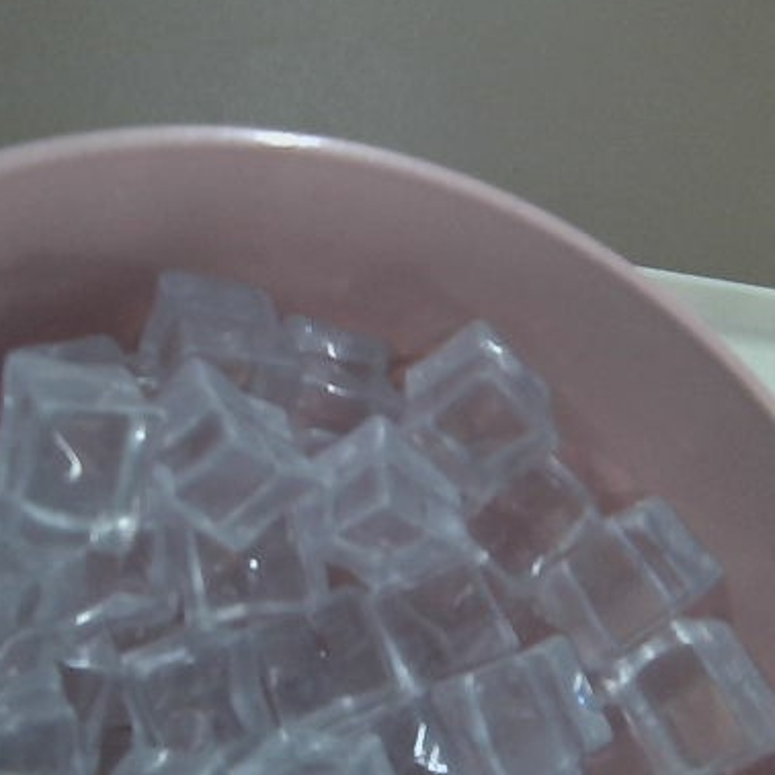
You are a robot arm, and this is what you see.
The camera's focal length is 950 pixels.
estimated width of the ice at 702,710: 0.028 m
